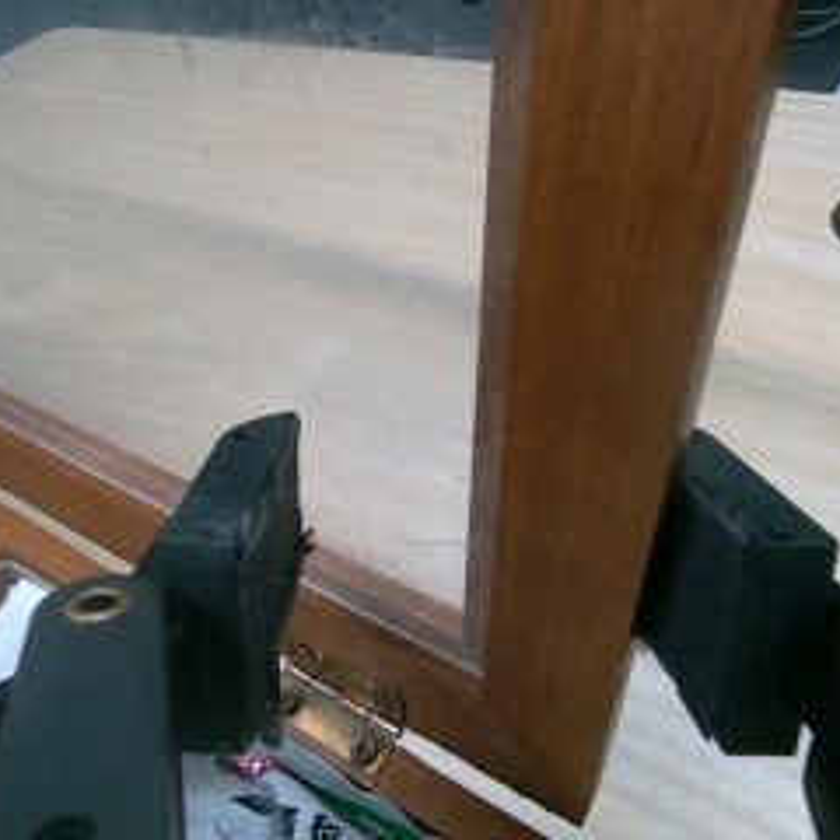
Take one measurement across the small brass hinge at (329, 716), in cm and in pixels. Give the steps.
Actual size ~ 1.2 cm
Edges: (316, 740), (354, 673)
Size in the image = sqrt((354 - 316)**2 + (740 - 673)**2) = 77 px
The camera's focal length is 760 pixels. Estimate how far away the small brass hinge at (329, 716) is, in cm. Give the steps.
Depth = focal length * actual size / size in the image = 760 * 1.2 / 77 = 11.8 cm
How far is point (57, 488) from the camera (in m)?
0.164
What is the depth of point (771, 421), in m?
0.213
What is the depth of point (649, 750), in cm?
16.3
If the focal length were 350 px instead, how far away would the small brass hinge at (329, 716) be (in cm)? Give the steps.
Depth = focal length * actual size / size in the image = 350 * 1.2 / 77 = 5.5 cm
